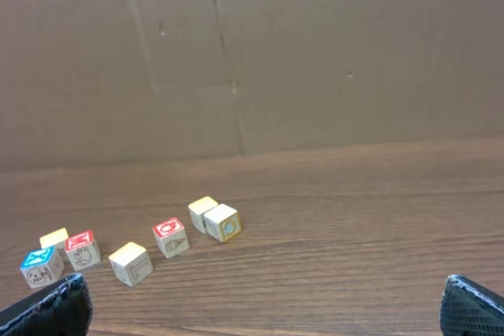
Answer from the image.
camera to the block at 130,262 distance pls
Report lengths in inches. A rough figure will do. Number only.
15

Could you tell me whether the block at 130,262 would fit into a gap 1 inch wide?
no

